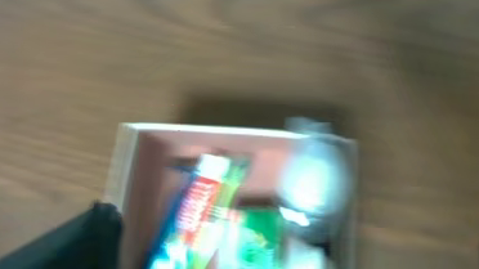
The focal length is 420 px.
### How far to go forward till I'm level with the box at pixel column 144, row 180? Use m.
0.270 m

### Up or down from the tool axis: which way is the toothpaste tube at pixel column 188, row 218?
down

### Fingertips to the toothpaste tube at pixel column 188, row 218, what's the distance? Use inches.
13.7 in

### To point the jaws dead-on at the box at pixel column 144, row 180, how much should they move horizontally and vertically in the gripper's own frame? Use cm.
15.8 cm left, 19.0 cm down

